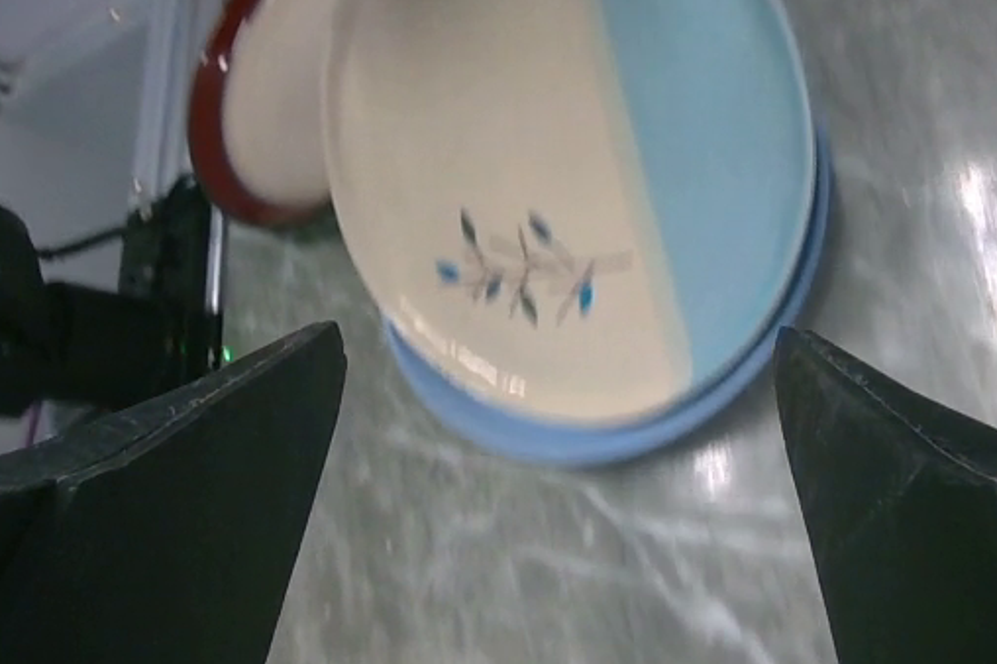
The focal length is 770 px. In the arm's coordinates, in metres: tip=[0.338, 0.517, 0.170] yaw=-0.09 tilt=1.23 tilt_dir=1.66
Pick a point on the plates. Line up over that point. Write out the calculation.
Plates: pixel (568, 114)
Going straight down, the gripper lands at: (761, 415)
Error right in the picture ≈ -0.047 m
Error up in the picture ≈ 0.103 m
Picture right, in the arm's axes = (cos(yaw), sin(yaw)) = (cos(-0.09), sin(-0.09)) = (0.996, -0.090)
Picture up, in the arm's axes = (-sin(yaw), cos(yaw)) = (0.090, 0.996)
Move = error right · picture right + error up · picture up = -0.047 · (0.996, -0.090) + 0.103 · (0.090, 0.996) = (-0.038, 0.107) m
New position = tip + move = (0.338, 0.517) + (-0.038, 0.107) = (0.300, 0.624) m
Distance to move = √((-0.038)² + 0.107²) = 0.114 m
Lined up already (within 0.02 m)? 0.114 ≥ 0.02, so no
